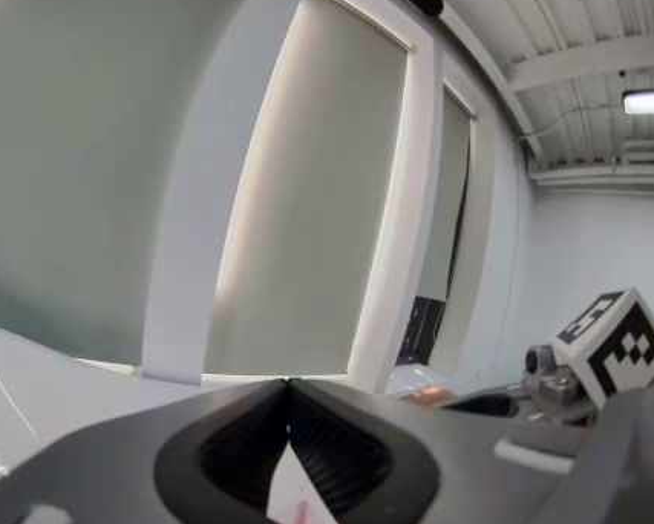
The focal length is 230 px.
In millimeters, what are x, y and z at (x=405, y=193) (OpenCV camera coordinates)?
(399, -344, 1144)

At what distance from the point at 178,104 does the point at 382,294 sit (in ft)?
3.90

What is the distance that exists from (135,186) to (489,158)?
219.6 cm

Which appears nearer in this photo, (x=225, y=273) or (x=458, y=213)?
(x=225, y=273)

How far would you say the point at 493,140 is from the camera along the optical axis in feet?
5.04

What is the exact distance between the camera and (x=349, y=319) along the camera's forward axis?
116.6 centimetres

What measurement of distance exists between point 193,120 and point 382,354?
1217mm

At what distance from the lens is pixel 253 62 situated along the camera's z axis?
0.64 meters

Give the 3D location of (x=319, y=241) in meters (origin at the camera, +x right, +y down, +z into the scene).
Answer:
(-0.032, -0.091, 1.012)

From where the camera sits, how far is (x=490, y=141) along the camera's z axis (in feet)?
5.10

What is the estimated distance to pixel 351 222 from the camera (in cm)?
109.3

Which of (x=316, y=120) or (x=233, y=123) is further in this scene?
(x=316, y=120)

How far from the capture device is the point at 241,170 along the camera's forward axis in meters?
0.67

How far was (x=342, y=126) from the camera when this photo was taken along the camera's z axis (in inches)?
39.61

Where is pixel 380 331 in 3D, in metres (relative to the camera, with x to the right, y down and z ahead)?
(0.266, 0.339, 1.105)

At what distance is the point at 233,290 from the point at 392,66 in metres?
1.52

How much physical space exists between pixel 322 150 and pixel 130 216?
80.2cm

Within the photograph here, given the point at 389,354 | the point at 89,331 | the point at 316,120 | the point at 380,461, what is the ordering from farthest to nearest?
the point at 389,354 → the point at 316,120 → the point at 89,331 → the point at 380,461

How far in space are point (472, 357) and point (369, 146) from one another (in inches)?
68.27

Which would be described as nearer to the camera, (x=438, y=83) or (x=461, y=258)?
(x=438, y=83)

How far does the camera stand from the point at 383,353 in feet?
3.50

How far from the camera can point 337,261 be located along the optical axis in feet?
3.53

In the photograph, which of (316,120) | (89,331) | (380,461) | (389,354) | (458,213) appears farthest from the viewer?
(458,213)
